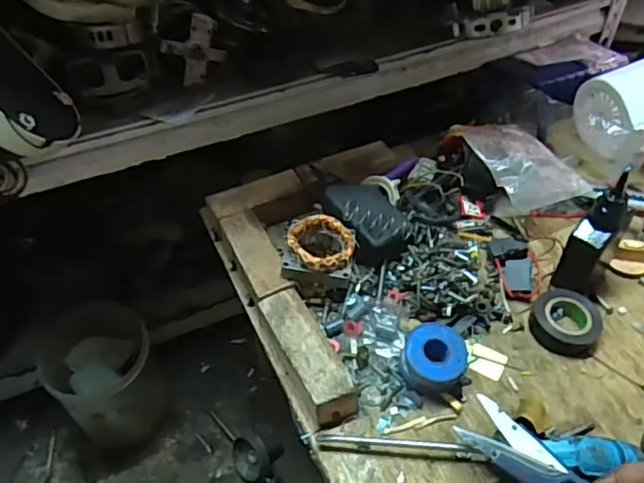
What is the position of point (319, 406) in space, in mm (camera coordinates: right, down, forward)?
(-2, 136, 470)

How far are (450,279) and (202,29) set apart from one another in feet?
1.274

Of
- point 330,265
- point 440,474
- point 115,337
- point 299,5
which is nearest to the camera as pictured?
point 440,474

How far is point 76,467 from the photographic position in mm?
798

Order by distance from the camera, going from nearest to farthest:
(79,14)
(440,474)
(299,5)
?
(440,474), (79,14), (299,5)

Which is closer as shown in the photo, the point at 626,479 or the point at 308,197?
the point at 626,479

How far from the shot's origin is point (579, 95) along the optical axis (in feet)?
2.374

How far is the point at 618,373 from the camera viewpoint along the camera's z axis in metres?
0.516

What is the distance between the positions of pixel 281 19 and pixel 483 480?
22.65 inches

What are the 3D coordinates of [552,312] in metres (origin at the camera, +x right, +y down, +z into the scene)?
(0.220, 0.068, 0.547)

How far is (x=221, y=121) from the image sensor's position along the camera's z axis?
67.9 cm

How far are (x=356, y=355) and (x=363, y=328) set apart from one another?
3.0 cm

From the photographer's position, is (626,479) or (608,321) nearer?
(626,479)

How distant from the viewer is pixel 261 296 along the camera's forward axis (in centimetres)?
54.0

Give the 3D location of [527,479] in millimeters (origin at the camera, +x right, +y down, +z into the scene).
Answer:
(151, 175, 419)

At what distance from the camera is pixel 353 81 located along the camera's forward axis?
71.0cm

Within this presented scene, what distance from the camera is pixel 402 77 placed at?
2.427 ft

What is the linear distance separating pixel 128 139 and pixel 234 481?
47.7 centimetres

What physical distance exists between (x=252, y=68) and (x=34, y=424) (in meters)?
0.608

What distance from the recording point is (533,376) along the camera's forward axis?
0.512m

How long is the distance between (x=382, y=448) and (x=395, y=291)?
0.531ft

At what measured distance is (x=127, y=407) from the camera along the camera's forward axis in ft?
2.418

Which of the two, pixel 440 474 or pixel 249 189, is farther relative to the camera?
pixel 249 189
